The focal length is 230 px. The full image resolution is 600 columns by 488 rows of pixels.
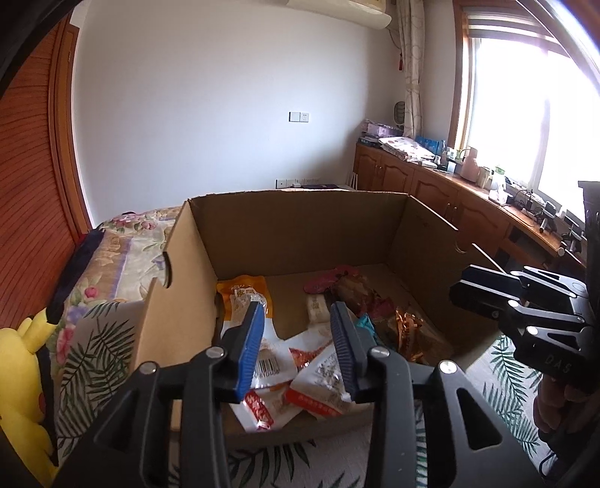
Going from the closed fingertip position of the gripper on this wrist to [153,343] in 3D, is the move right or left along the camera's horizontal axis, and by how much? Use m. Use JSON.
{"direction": "left", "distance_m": 0.081}

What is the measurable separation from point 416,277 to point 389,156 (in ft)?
5.256

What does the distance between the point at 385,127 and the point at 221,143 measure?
1.358 metres

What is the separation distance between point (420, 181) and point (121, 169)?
2.257m

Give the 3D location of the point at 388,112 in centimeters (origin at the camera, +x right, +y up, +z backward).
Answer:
(88.1, 133.2, -183.9)

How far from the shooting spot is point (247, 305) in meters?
0.244

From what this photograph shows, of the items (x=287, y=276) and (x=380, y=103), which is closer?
(x=287, y=276)

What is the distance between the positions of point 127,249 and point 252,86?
1452 millimetres

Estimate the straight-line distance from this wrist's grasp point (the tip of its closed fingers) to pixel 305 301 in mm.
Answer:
159

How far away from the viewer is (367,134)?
1.815m

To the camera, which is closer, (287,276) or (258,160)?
(287,276)

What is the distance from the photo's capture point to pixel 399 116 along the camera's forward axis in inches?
69.57

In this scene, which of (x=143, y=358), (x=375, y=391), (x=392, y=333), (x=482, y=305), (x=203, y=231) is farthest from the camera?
(x=203, y=231)

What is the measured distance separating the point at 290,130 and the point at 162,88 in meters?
1.103

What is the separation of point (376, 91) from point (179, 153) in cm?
181.0

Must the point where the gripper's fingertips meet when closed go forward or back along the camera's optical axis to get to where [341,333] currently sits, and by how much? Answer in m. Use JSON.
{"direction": "back", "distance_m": 0.037}

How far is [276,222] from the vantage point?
0.276 metres

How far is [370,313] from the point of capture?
25.1 centimetres

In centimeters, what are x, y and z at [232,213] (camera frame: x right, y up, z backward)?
(-7.5, 4.0, -25.6)

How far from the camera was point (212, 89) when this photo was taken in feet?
4.323

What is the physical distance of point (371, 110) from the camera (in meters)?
1.791

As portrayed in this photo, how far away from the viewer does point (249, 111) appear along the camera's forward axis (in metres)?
1.521

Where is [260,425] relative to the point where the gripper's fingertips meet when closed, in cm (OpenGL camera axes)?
(-3.0, -10.8, -1.4)

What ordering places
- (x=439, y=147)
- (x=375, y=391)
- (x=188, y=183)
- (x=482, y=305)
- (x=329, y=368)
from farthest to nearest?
(x=188, y=183), (x=439, y=147), (x=329, y=368), (x=482, y=305), (x=375, y=391)

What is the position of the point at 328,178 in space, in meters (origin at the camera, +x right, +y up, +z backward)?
(0.284, 0.659, -2.087)

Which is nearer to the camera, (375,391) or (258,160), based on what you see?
(375,391)

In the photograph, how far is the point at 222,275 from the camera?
30.0 centimetres
